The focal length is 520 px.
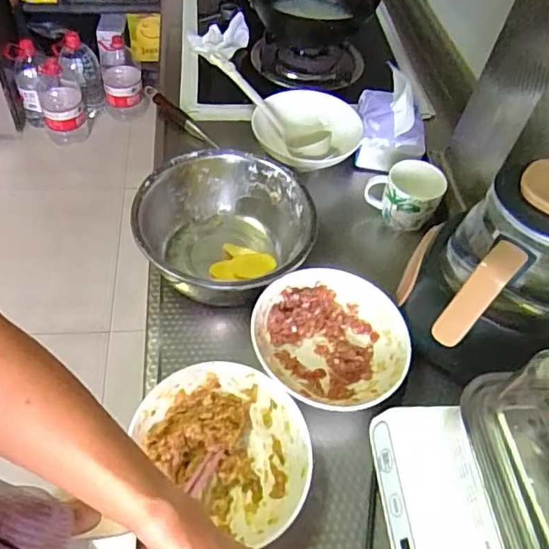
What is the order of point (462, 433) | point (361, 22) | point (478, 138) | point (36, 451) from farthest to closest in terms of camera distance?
point (361, 22)
point (478, 138)
point (462, 433)
point (36, 451)

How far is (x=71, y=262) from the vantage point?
172.7 cm

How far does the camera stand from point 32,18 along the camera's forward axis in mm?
1886

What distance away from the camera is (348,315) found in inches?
26.86

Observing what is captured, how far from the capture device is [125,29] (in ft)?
6.29

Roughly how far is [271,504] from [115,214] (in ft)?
4.49

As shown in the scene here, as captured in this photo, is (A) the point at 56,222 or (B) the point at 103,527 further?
(A) the point at 56,222

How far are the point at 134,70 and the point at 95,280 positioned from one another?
90.4 centimetres

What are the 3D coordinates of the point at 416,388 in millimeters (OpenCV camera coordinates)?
(171, 137, 678)

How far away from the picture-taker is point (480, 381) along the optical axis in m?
0.53

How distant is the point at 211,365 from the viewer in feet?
1.91

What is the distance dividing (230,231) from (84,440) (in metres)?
0.45

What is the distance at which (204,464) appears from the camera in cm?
55.2

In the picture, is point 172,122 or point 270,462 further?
point 172,122

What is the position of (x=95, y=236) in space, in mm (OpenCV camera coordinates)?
(-607, -127, 1726)

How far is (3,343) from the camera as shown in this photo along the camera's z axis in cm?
33.4

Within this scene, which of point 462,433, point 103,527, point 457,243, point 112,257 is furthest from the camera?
point 112,257

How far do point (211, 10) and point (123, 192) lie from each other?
2.290ft

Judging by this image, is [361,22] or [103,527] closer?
[361,22]

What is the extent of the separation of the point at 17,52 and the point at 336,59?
1373mm

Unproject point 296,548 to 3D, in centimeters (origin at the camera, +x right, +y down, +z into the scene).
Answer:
(1.9, 27.0, 55.4)

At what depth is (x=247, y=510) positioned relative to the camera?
1.765 feet

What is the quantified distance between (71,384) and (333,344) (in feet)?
1.18
